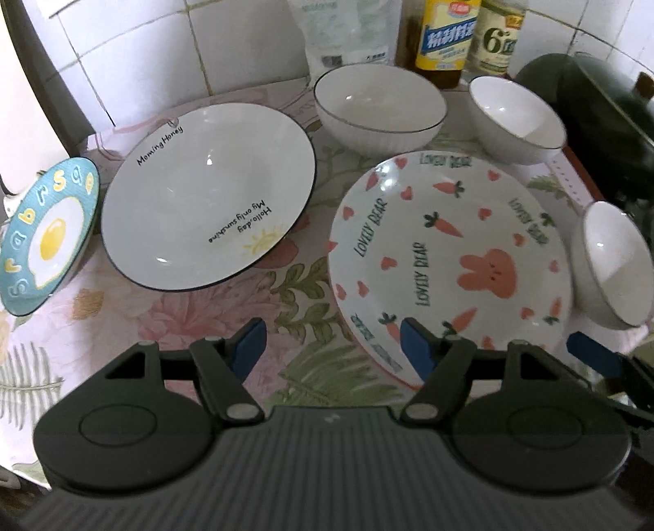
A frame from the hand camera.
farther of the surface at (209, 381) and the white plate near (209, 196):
the white plate near (209, 196)
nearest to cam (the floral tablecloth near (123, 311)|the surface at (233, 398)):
the surface at (233, 398)
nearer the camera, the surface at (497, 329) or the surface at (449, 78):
the surface at (497, 329)
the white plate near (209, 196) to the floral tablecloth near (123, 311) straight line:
0.125 metres
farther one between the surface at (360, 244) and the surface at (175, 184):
the surface at (175, 184)
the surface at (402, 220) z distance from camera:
0.240 metres
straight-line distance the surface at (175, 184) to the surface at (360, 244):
0.180 metres
